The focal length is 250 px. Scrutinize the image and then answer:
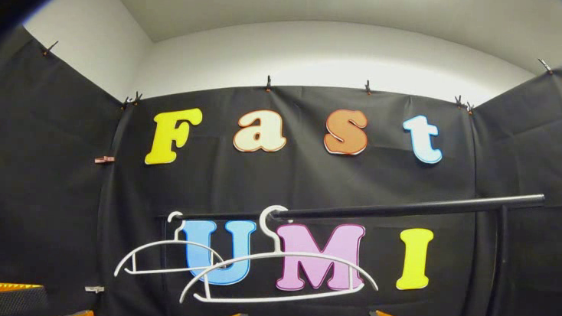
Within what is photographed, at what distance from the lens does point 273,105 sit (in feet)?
3.738

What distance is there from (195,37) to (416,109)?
72.71 inches

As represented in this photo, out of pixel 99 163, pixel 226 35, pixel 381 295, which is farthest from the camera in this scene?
pixel 226 35

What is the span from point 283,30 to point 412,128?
1463mm

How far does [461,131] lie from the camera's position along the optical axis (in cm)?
105.7

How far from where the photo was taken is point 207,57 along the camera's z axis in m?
1.685

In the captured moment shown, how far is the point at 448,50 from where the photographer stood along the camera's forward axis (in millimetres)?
1750

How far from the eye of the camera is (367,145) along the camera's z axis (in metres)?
1.023

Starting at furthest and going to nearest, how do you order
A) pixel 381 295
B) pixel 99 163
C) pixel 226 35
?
pixel 226 35 → pixel 99 163 → pixel 381 295

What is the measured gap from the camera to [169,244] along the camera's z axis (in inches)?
33.92

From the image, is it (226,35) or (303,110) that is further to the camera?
(226,35)

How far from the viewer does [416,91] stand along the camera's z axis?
1.225 m

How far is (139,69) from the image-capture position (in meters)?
1.675

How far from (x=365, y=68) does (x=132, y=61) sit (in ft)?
5.994

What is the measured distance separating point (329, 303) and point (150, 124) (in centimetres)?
123.3

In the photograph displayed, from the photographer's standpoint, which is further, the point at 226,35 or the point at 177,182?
the point at 226,35

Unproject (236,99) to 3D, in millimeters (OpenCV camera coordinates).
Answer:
(-215, -327, 1160)

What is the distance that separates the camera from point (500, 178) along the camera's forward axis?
796 mm

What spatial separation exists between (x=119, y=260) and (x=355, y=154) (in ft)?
3.844

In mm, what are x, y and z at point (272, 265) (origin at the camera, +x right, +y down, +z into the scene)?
(-39, 437, 813)

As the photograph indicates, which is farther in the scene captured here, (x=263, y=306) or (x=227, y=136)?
(x=227, y=136)

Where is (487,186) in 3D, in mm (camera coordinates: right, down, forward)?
(972, 95, 860)

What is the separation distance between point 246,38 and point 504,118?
187.5cm
